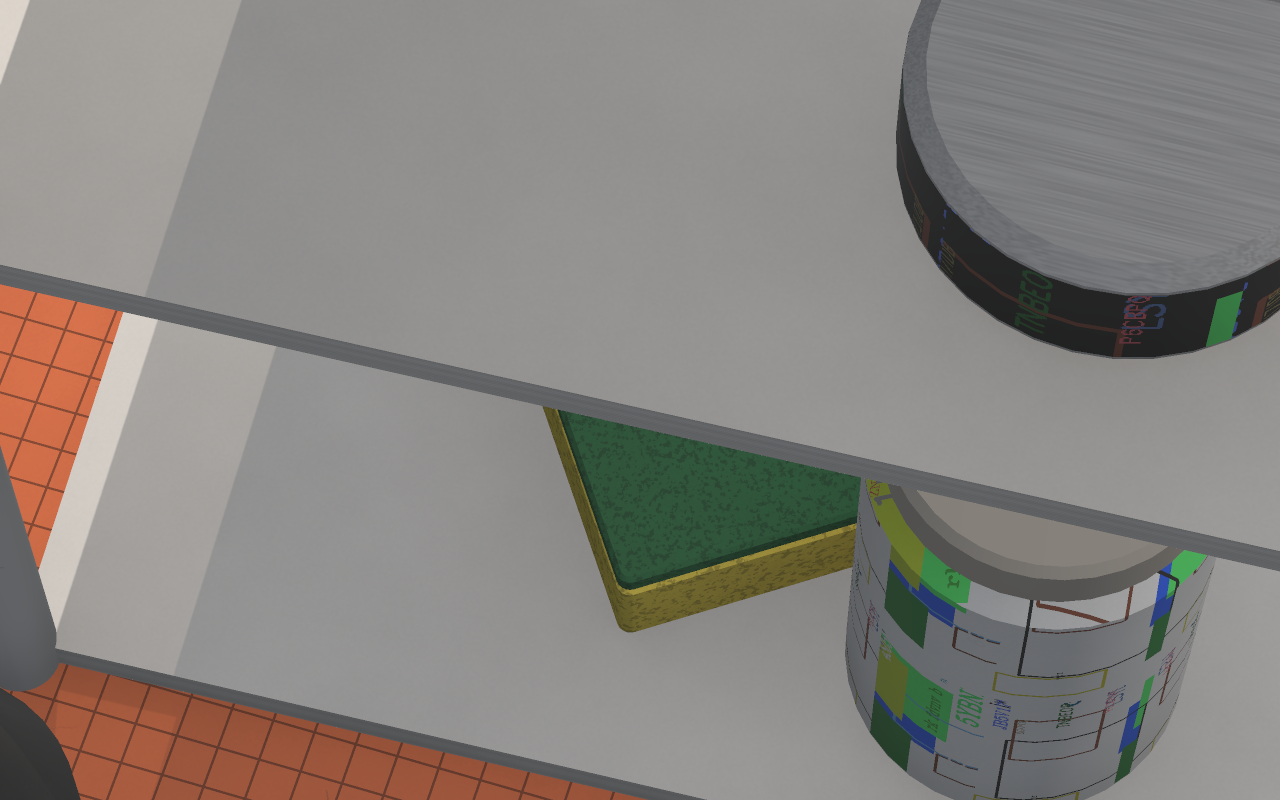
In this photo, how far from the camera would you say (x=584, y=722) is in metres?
1.04

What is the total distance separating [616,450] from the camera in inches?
40.84

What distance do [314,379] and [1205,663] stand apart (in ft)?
0.70

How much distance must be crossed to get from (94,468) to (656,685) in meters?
0.14

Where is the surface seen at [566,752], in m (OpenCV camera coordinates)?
(-0.016, 0.078, 1.041)

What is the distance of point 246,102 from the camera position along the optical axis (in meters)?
0.89

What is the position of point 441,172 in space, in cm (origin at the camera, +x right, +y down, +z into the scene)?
(-3.7, -4.3, 88.1)

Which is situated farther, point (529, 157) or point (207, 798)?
point (207, 798)

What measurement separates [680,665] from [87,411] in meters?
0.15

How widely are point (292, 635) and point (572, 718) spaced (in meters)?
0.07

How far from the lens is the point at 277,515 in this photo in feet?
3.50

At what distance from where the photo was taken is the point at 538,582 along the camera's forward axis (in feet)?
3.47

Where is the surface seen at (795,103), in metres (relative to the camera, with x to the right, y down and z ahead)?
(0.029, -0.056, 0.887)

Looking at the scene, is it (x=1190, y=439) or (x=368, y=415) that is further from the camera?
(x=368, y=415)

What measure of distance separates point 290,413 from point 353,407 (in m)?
0.01

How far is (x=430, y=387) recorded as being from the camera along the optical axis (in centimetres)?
107.9

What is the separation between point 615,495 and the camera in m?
1.03

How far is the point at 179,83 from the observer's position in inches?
35.01

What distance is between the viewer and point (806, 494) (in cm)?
103.3

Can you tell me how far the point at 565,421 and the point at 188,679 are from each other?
0.335 ft
